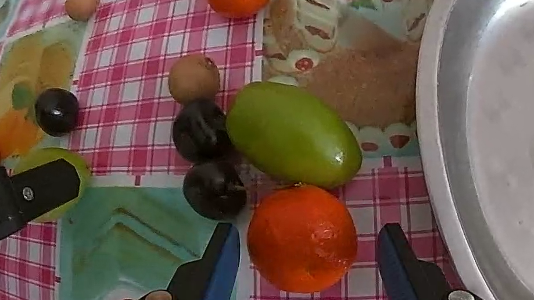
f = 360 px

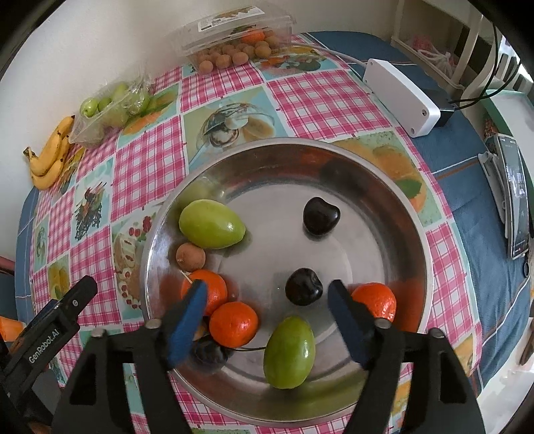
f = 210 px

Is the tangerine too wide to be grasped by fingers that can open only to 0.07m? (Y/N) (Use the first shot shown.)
N.
